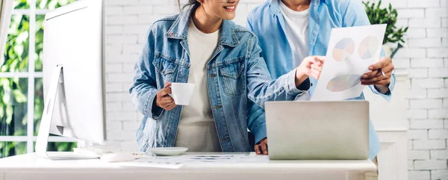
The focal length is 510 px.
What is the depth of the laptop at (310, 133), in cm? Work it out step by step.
Endpoints: (266, 129), (369, 129)
Actual span ≈ 26.1 cm
Apparent span = 369 - 266 = 103 px
Depth = focal length · actual span / apparent span = 510 · 26.1 / 103 = 129.2 cm
